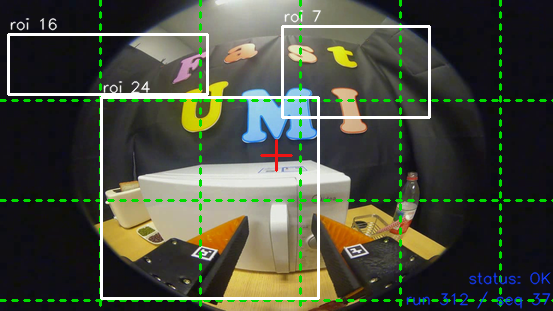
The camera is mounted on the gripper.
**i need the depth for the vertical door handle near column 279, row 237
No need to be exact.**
approx. 145mm

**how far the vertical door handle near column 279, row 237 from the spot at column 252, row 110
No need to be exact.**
approx. 611mm

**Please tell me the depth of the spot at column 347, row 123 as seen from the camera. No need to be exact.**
approx. 603mm

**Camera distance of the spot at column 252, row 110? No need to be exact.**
approx. 610mm

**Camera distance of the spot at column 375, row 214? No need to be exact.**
approx. 270mm

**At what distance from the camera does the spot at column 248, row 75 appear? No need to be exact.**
approx. 620mm

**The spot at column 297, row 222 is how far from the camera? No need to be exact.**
approx. 169mm

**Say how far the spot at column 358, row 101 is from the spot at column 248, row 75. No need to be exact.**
approx. 613mm

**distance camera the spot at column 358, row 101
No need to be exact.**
approx. 610mm

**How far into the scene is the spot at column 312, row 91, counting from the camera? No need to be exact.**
approx. 614mm

